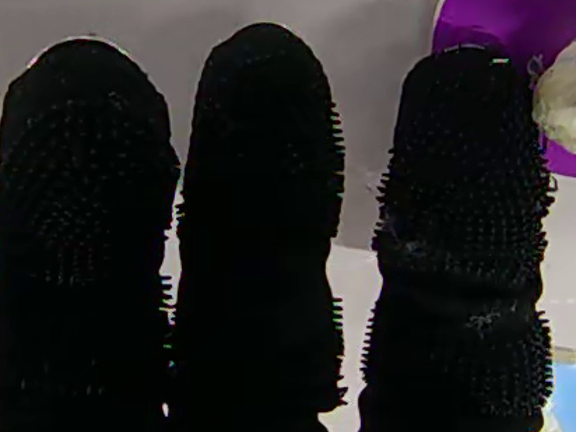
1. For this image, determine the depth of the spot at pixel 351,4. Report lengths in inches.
4.0 in.
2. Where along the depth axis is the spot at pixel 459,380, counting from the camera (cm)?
9.9 cm.
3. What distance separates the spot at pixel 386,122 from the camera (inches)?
4.6 in.
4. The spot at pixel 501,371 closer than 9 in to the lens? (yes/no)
Yes.
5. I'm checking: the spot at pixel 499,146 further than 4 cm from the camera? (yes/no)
Yes.
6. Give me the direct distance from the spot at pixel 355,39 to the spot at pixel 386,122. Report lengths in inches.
0.6 in.
